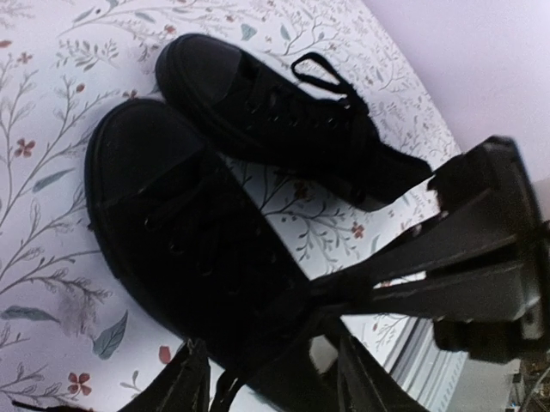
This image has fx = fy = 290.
What's the distance from the claw tips to the shoe at (x=260, y=119)? (in millimetres) Roughly is fine. Number only.
Answer:
144
What's the left-right, up-down, front-back correction to get the jaws on the floral cloth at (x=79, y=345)? (in millimetres) Roughly is fine.
Answer:
left: 105, then down: 35, then forward: 14
